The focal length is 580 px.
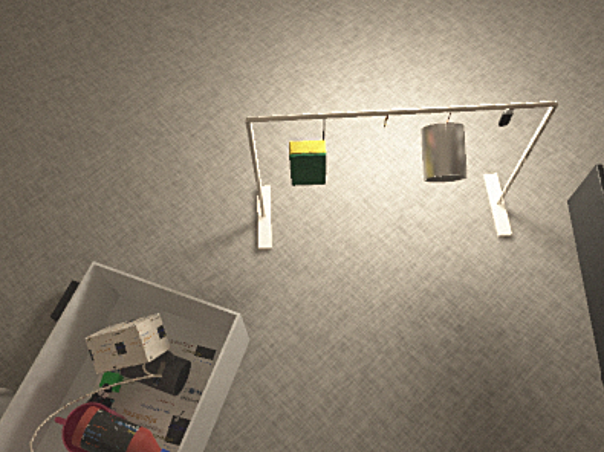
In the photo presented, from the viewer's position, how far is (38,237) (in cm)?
130.3

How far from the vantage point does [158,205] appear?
1334mm

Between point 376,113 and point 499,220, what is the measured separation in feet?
1.540

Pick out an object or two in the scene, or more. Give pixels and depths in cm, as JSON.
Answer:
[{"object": "bottle", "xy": [118, 440], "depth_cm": 94.2}, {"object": "mug", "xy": [444, 153], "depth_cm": 101.9}, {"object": "sponge", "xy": [308, 162], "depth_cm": 105.7}, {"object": "box", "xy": [127, 344], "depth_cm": 100.5}]

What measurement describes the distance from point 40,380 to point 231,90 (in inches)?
32.20

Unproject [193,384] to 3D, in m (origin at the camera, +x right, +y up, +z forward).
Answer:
(-0.213, -0.311, 1.147)

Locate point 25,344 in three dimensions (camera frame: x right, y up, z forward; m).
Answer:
(-0.565, -0.242, 1.193)

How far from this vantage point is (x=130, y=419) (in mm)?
1119

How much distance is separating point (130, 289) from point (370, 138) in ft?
2.173

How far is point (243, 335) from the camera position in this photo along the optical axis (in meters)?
1.118

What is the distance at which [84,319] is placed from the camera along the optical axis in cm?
111.8

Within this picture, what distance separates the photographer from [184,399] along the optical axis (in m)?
1.134

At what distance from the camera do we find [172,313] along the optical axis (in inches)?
47.69

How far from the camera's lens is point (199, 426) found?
3.296 feet
